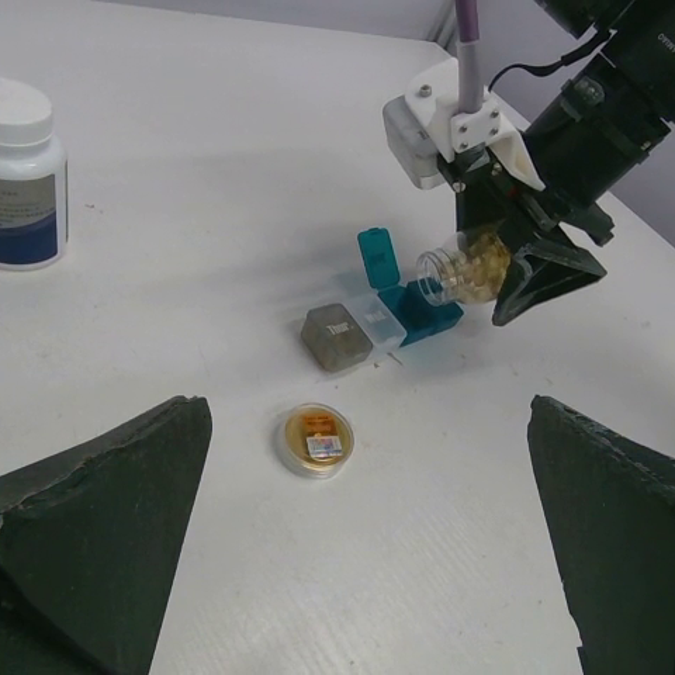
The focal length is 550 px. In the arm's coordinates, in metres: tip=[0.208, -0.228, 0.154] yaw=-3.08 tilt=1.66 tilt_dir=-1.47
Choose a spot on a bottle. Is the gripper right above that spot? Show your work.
Bottle: pixel (6, 155)
Spot straight below the gripper: (248, 588)
Error right in the picture ~ -0.157 m
Error up in the picture ~ 0.144 m
Picture right, in the arm's axes = (cos(yaw), sin(yaw)) = (cos(-3.08), sin(-3.08)) = (-0.998, -0.062)
Picture up, in the arm's axes = (-sin(yaw), cos(yaw)) = (0.062, -0.998)
Move = error right * picture right + error up * picture up = -0.157 * (-0.998, -0.062) + 0.144 * (0.062, -0.998) = (0.166, -0.134) m
Target = tip + move = (0.208, -0.228) + (0.166, -0.134) = (0.374, -0.362) m
Distance to move = sqrt(0.166**2 + (-0.134)**2) = 0.213 m
Lined up (within 0.02 m)? 0.213 >= 0.02, so no
